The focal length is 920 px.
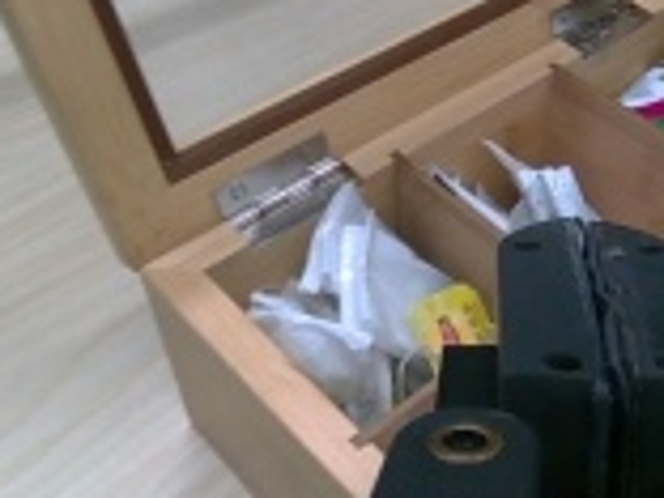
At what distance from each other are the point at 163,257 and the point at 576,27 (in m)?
0.164

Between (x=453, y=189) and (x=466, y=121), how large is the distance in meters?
0.034

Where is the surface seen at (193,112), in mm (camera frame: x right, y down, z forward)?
(-35, -36, 256)

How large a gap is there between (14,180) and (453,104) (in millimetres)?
195

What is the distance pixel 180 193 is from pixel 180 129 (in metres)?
0.017

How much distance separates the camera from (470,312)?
0.256 metres

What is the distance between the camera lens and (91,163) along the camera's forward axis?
0.803 feet

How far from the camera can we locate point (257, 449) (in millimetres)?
251

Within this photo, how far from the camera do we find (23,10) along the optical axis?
0.226 m

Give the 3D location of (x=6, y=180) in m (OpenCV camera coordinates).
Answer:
(-0.127, -0.027, 0.398)

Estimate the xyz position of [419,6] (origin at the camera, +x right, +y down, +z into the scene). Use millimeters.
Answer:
(28, -77, 291)

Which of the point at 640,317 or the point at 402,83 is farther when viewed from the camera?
the point at 402,83

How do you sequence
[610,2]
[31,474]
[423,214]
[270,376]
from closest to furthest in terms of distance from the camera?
[270,376], [423,214], [31,474], [610,2]

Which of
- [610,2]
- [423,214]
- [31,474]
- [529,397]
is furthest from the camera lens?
[610,2]

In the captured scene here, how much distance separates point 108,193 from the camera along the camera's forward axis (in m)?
0.249

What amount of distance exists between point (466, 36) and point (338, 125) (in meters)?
0.054

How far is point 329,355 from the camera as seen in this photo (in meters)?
0.232

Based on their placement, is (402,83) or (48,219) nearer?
(402,83)

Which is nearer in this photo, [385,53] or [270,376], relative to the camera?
[270,376]

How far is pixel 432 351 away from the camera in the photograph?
0.240m

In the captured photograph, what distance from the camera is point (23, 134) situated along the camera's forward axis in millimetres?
417

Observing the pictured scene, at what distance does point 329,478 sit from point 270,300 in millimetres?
55

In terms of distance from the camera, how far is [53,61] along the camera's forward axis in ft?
0.762
